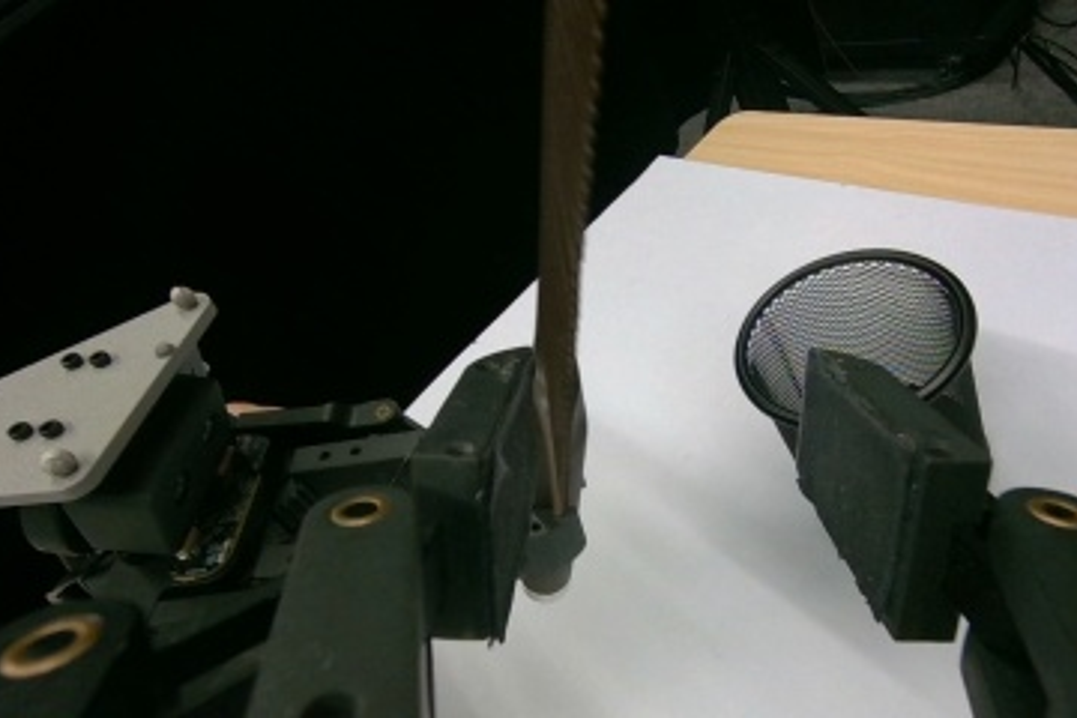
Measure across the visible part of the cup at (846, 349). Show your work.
Actual span ≈ 8.6 cm
Edges: (736, 358), (974, 339)
Span in the image = sqrt((974 - 736)^2 + (358 - 339)^2) = 239 px
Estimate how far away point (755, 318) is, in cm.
27.9
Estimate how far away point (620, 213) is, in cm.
57.2
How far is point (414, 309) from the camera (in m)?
1.109
